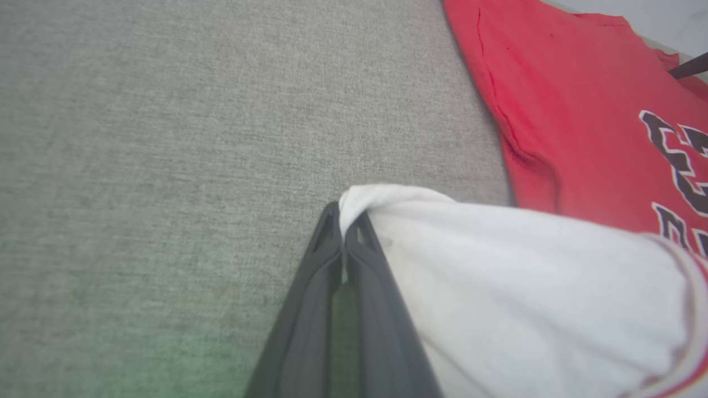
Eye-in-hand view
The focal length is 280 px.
pixel 87,299 depth value: 7.9cm.
camera-to-pixel 409,72 distance: 15.0cm.
pixel 606,88 depth value: 19.2cm.
